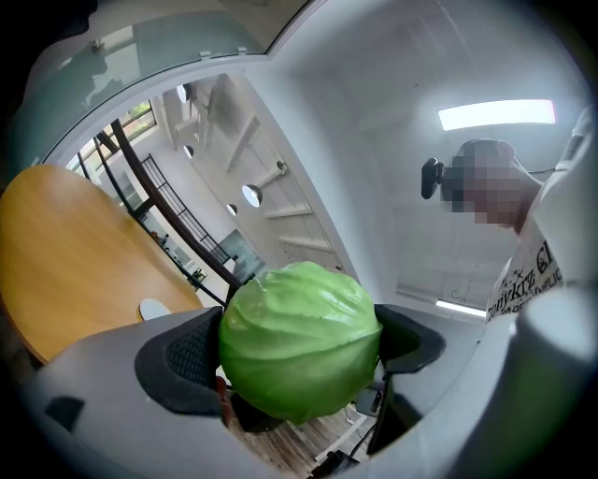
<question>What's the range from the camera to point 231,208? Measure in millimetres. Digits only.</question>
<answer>5441</answer>
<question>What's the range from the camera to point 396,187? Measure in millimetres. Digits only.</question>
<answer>2221</answer>
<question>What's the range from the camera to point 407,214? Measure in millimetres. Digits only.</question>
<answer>2398</answer>
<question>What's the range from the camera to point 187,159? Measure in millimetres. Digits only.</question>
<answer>4950</answer>
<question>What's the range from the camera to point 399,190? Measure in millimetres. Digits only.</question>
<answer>2218</answer>
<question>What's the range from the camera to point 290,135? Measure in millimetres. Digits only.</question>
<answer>1251</answer>
